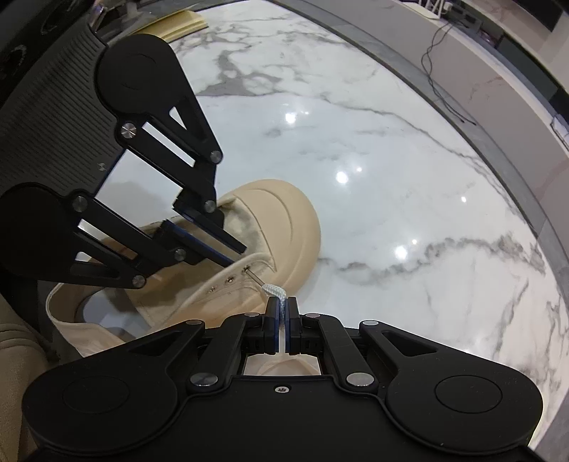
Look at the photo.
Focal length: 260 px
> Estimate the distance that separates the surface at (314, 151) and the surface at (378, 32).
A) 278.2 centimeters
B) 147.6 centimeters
B) 147.6 centimeters
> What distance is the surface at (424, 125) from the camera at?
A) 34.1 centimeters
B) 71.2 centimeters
A) 34.1 centimeters
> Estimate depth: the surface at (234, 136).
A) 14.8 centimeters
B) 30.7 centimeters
B) 30.7 centimeters
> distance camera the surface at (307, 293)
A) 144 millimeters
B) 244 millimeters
B) 244 millimeters
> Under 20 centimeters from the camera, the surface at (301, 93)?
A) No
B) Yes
A) No
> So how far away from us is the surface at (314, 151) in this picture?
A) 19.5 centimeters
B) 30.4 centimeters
B) 30.4 centimeters
